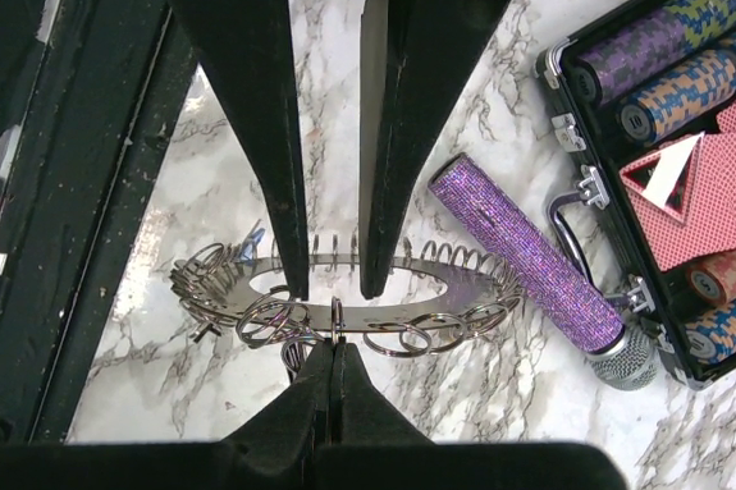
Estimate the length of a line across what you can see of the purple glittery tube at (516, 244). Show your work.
Physical size ≈ 18.6 cm
Opposite edges: (445, 167), (611, 345)
Size in pixels = √((611 − 445)² + (345 − 167)²) = 243 px
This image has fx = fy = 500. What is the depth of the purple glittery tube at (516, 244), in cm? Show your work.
Distance from the camera = focal length × physical size / size in pixels = 500 × 18.6 / 243 = 38.3 cm
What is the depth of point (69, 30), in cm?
33.1
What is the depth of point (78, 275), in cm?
36.9
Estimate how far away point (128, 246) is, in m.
0.37
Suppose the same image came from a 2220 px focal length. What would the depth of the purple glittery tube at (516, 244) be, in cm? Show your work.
Distance from the camera = focal length × physical size / size in pixels = 2220 × 18.6 / 243 = 169.9 cm
